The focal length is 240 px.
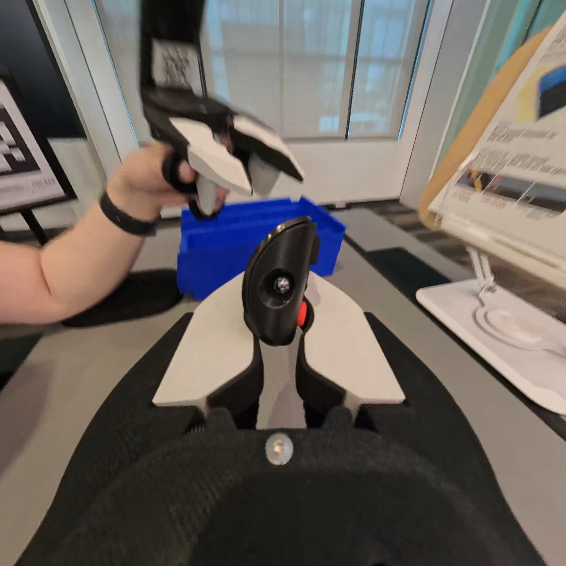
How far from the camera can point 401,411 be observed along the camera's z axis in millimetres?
61

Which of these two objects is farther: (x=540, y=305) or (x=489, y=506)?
(x=540, y=305)

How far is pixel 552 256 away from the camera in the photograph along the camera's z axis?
0.759ft

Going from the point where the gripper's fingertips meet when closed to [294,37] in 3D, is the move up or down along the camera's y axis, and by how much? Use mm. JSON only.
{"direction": "up", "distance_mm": 2288}

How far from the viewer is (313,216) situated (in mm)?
524

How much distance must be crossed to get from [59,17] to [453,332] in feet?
9.746

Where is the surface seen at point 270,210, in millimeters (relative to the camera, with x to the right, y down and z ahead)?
(-30, -172, 563)

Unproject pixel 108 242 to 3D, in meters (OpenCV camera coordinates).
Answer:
(-0.209, -0.048, 0.285)

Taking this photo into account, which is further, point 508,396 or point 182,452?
point 508,396

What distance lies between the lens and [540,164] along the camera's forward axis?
9.95 inches

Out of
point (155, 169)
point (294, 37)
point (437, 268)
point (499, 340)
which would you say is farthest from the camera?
point (294, 37)

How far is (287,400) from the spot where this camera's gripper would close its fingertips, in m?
0.188

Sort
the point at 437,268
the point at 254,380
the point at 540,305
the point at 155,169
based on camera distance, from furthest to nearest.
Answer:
the point at 540,305 > the point at 437,268 > the point at 155,169 > the point at 254,380

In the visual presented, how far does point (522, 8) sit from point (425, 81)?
1191mm

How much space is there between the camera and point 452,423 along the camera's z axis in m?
0.058

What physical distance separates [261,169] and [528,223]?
288mm

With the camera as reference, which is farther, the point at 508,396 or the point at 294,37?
the point at 294,37

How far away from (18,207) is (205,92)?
7.440 feet

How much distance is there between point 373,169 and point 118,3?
9.237ft

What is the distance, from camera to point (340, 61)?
2.408 metres

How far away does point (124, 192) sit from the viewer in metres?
0.253

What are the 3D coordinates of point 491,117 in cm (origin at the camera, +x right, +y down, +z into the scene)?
(26.7, -21.2, 30.5)

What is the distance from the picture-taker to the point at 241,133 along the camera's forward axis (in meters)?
0.216

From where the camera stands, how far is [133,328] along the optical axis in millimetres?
364

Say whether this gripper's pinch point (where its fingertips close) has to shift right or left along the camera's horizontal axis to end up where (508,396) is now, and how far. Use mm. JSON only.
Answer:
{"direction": "right", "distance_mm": 258}

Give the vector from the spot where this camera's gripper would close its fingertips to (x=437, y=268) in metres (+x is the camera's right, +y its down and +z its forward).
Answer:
(0.324, -0.024, 0.351)

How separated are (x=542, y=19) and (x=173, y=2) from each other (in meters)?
4.693
